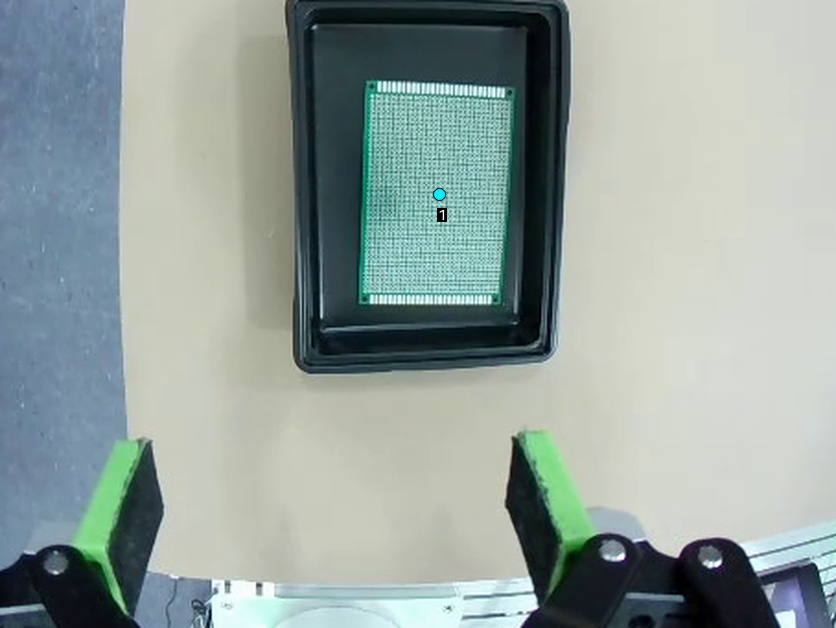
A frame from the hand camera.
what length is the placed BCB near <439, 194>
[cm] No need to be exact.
About 12 centimetres
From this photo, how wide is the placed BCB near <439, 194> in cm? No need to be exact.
About 8 centimetres
